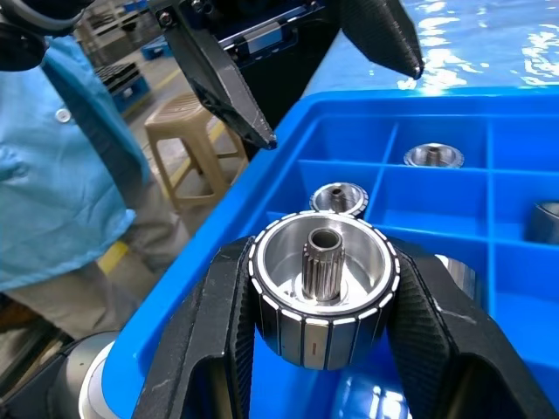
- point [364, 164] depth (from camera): 20.4 centimeters
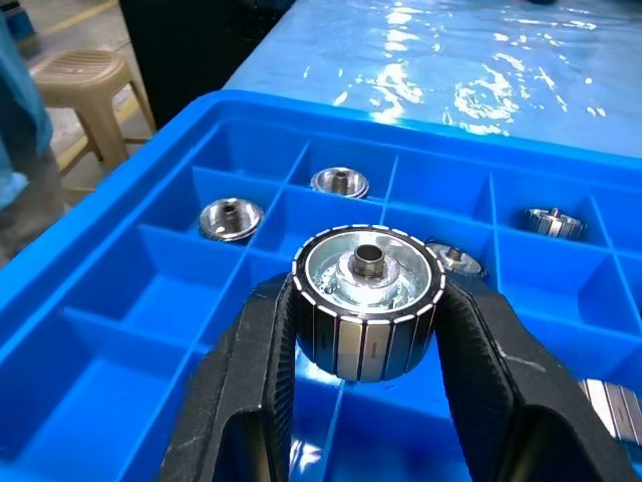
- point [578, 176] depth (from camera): 21.7 centimeters
